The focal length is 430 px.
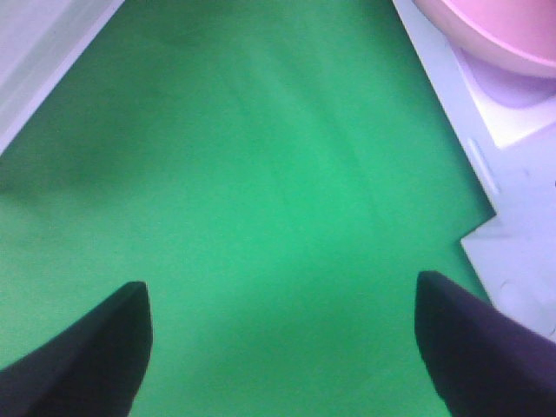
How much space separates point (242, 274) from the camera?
0.874 ft

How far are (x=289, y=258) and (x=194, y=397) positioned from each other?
0.318ft

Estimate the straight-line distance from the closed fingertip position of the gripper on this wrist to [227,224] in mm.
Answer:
157

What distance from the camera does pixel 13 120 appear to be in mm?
237

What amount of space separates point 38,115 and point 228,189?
0.382 feet

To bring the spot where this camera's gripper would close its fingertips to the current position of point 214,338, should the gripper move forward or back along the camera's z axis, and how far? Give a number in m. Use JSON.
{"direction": "forward", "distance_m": 0.142}

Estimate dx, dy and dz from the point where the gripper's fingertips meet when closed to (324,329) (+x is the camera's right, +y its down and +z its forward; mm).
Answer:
(24, 47, 158)

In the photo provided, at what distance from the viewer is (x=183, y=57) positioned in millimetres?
273

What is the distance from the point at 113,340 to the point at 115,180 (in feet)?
0.589

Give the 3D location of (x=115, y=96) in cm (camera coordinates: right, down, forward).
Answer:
(-9.8, -5.8, 26.3)

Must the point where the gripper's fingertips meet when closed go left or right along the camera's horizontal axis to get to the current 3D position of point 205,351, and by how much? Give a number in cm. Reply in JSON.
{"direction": "left", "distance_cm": 4.8}

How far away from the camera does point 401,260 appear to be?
11.45 inches

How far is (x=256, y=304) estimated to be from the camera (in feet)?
0.875

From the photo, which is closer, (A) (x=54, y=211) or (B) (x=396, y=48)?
(A) (x=54, y=211)

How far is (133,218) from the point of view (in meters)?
0.257

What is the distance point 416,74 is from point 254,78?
0.387 feet

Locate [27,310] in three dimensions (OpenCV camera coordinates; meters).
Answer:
(-0.137, 0.064, 0.239)

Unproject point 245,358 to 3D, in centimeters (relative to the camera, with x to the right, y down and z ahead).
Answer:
(-2.0, 9.9, 26.1)

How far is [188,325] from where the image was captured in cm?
25.6

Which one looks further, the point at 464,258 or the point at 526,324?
the point at 464,258

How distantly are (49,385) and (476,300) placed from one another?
0.292 feet

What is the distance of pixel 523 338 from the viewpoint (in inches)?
3.34

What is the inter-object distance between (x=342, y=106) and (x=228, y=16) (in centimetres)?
9.4

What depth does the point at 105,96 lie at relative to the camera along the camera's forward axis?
26.2cm

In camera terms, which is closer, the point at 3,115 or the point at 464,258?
the point at 3,115
